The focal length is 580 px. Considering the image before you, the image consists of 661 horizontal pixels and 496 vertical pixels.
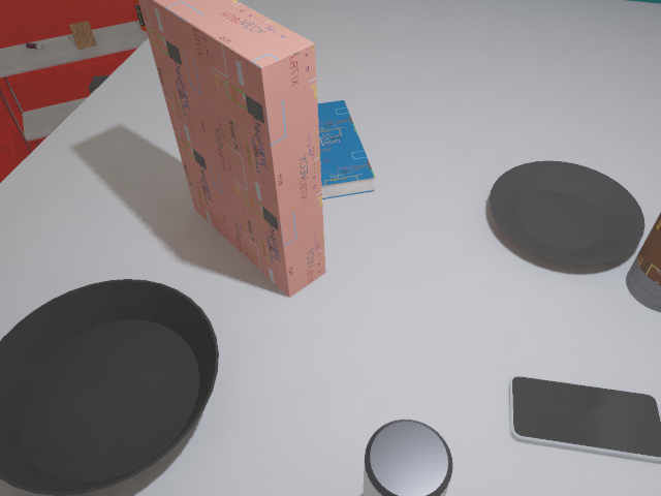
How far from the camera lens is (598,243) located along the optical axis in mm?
733

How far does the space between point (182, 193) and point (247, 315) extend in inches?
9.50

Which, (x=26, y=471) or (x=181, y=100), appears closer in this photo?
(x=26, y=471)

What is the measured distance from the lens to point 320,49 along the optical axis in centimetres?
108.7

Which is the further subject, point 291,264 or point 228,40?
point 291,264

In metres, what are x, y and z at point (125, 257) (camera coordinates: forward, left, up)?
(0.743, 0.262, -0.013)

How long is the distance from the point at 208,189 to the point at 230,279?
114mm

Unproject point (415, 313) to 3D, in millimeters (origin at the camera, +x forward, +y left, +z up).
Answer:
(673, -98, -76)

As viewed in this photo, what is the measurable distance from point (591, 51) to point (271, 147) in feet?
2.601

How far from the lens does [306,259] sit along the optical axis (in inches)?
26.42

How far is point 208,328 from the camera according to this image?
615 millimetres

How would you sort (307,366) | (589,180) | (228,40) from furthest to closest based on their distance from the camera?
(589,180) → (307,366) → (228,40)

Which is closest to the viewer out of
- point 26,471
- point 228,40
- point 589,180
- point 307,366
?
point 228,40

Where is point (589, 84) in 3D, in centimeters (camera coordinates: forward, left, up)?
(98.5, -43.8, 27.7)

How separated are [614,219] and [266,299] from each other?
458 mm

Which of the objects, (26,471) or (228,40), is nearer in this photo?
(228,40)

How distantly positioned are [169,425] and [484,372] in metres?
0.330

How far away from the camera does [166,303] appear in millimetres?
655

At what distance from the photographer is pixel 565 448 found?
0.561 m

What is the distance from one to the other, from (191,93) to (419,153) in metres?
0.386

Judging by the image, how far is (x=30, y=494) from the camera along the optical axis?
54.4 centimetres

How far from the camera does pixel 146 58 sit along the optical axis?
108.0 centimetres

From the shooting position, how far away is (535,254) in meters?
0.729
